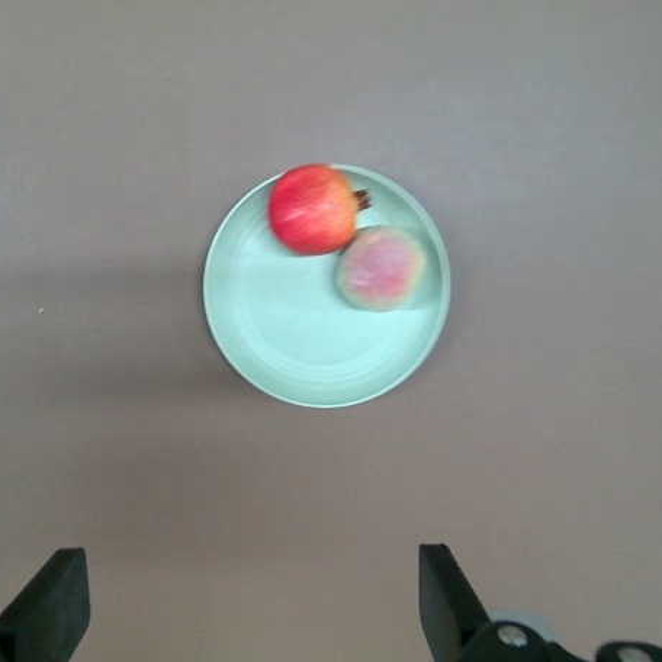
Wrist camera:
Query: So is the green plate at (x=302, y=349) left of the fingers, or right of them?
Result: It's right for the green plate at (x=302, y=349).
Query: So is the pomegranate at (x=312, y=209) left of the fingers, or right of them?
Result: It's right for the pomegranate at (x=312, y=209).
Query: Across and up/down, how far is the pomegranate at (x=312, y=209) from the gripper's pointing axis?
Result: Move the gripper 31 mm right and 139 mm up.
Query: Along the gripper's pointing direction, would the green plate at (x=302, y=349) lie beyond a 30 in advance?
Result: no
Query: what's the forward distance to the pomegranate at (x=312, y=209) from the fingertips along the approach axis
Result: Still 309 mm.
